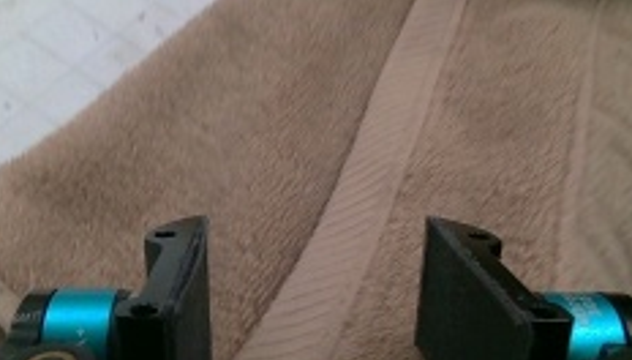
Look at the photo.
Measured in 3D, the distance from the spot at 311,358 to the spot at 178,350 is 1.9 inches.
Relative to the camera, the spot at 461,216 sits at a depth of 6.1 inches.
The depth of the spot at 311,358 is 4.6 inches.
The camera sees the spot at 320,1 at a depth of 7.6 inches.
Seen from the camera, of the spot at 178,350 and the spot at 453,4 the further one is the spot at 453,4.
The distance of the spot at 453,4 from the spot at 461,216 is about 3.3 inches.
